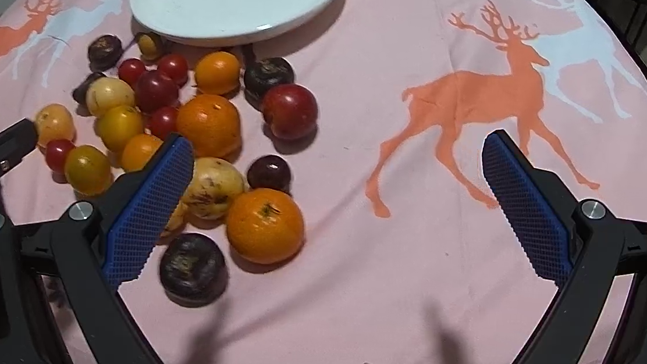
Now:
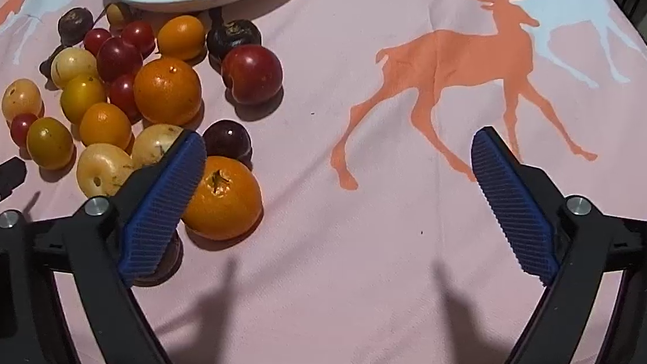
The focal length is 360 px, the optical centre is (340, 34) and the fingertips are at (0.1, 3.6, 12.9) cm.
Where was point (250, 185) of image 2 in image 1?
[296, 214]
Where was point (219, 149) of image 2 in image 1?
[265, 181]
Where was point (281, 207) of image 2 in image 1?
[323, 233]
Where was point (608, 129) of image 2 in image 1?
[612, 161]
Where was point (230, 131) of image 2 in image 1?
[274, 165]
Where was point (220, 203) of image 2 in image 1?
[271, 231]
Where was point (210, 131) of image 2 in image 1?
[256, 164]
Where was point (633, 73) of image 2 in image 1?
[635, 109]
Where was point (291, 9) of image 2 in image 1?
[320, 47]
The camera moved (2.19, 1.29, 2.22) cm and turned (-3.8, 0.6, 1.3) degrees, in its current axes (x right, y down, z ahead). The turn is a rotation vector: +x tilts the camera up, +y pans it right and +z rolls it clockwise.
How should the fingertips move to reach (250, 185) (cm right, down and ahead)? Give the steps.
In image 1: (296, 214)
Lens distortion: too large to triangulate
Depth by eye ≈ 16.5 cm
Right of the camera ≈ -4.5 cm
Down from the camera ≈ 7.6 cm
Offset = (right, down, depth) - fingertips = (-4.5, 7.6, 16.5) - (0.1, 3.6, 12.9) = (-4.6, 4.0, 3.6) cm
Between the fingers? no
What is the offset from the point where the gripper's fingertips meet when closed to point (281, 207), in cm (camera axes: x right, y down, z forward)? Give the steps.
In image 1: (323, 233)
Lens distortion: too large to triangulate
Depth by eye ≈ 17.8 cm
Right of the camera ≈ -3.2 cm
Down from the camera ≈ 9.4 cm
Offset = (right, down, depth) - fingertips = (-3.2, 9.4, 17.8) - (0.1, 3.6, 12.9) = (-3.3, 5.8, 4.9) cm
Between the fingers? no
